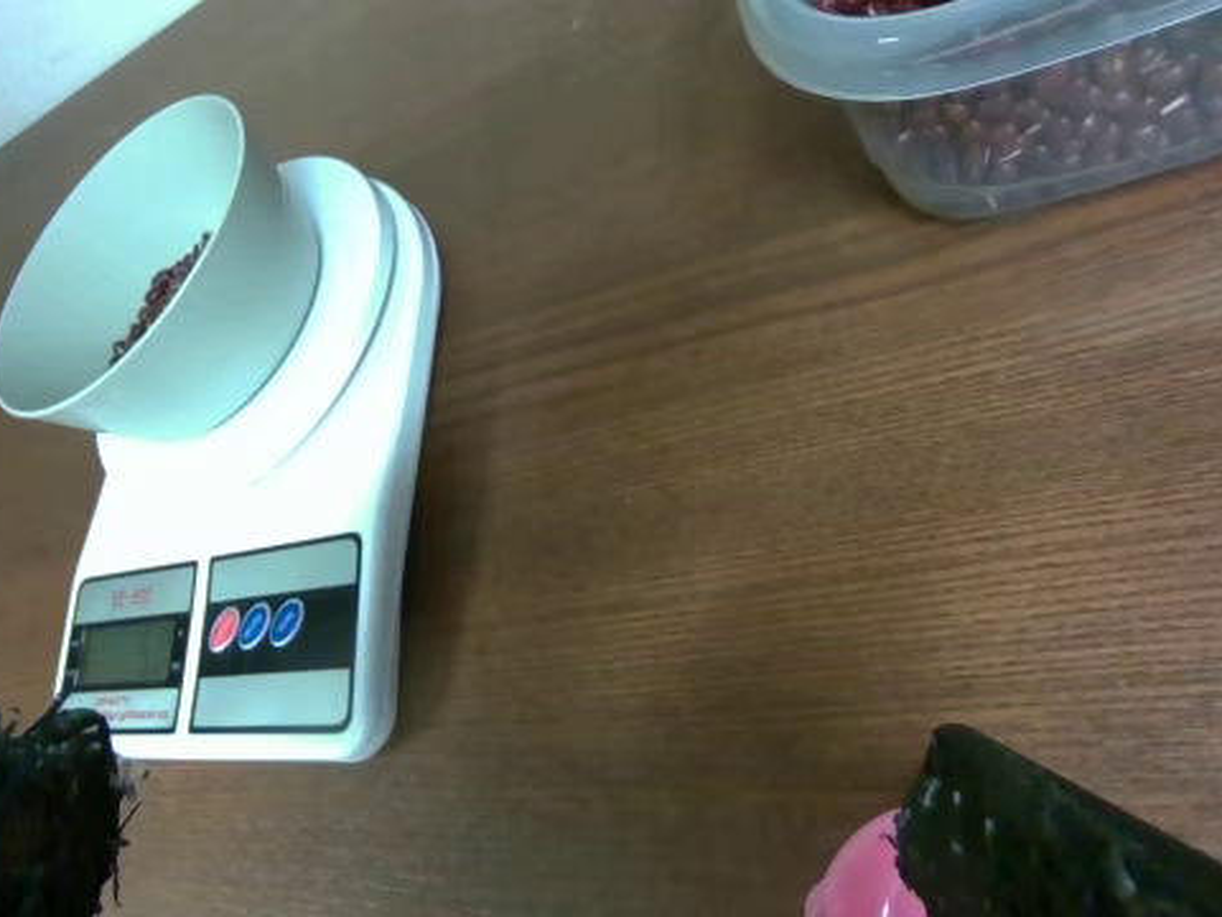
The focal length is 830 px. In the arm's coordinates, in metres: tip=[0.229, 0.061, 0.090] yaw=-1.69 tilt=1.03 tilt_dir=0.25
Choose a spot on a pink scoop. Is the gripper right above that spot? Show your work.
Pink scoop: pixel (864, 862)
Going straight down, the gripper lands at: (780, 828)
Gap right in the picture ≈ 0.020 m
Gap up in the picture ≈ -0.008 m
Picture right, in the arm's axes = (cos(yaw), sin(yaw)) = (cos(-1.69), sin(-1.69)) = (-0.119, -0.993)
Picture up, in the arm's axes = (-sin(yaw), cos(yaw)) = (0.993, -0.119)
Move = gap right × picture right + gap up × picture up = 0.020 × (-0.119, -0.993) + (-0.008) × (0.993, -0.119) = (-0.010, -0.019) m
New position = tip + move = (0.229, 0.061) + (-0.010, -0.019) = (0.219, 0.042) m
Length of the move = √((-0.010)² + (-0.019)²) = 0.021 m
Lined up (within 0.02 m)? 0.021 ≥ 0.02, so no
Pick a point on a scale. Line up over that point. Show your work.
Scale: pixel (235, 599)
Going straight down, the gripper lands at: (780, 828)
Gap right in the picture ≈ -0.158 m
Gap up in the picture ≈ 0.071 m
Picture right, in the arm's axes = (cos(yaw), sin(yaw)) = (cos(-1.69), sin(-1.69)) = (-0.119, -0.993)
Picture up, in the arm's axes = (-sin(yaw), cos(yaw)) = (0.993, -0.119)
Move = gap right × picture right + gap up × picture up = -0.158 × (-0.119, -0.993) + 0.071 × (0.993, -0.119) = (0.089, 0.148) m
New position = tip + move = (0.229, 0.061) + (0.089, 0.148) = (0.318, 0.209) m
Length of the move = √(0.089² + 0.148²) = 0.173 m
Lined up already (within 0.02 m)? 0.173 ≥ 0.02, so no
